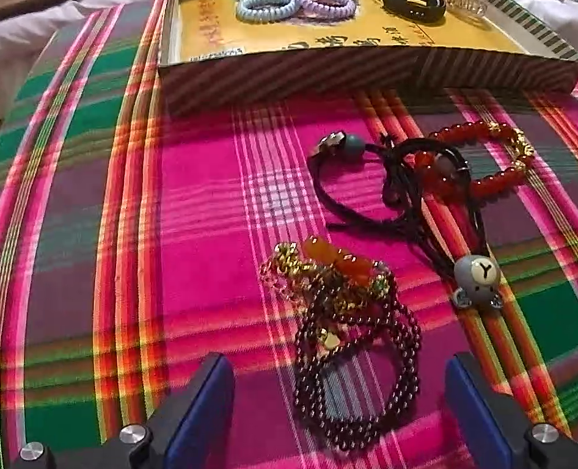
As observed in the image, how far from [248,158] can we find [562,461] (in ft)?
0.567

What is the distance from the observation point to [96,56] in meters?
0.260

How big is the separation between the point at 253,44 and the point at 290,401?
0.763ft

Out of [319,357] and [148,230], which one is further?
[148,230]

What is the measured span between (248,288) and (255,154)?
7.3 cm

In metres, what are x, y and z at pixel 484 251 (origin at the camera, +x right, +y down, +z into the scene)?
(0.085, 0.007, 0.149)

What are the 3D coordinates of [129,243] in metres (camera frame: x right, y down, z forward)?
(-0.070, 0.003, 0.155)

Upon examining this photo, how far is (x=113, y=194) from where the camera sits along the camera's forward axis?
0.171m

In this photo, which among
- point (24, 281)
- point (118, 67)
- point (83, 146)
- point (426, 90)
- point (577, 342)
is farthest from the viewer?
point (118, 67)

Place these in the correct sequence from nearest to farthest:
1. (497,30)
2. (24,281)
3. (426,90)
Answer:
(24,281)
(426,90)
(497,30)

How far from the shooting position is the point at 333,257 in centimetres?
14.5

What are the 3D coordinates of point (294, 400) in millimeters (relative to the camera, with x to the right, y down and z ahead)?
(1, 55, 117)

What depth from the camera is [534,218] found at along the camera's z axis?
0.532 feet

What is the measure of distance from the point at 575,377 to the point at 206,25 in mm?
338

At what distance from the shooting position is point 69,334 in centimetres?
13.0

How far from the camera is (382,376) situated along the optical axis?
0.398 feet

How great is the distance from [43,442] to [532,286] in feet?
0.704

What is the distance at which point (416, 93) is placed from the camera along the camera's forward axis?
0.722 ft

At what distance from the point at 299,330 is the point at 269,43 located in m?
0.207

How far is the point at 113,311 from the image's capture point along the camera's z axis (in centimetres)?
13.6

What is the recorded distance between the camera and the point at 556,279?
14.2cm

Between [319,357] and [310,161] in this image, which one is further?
[310,161]
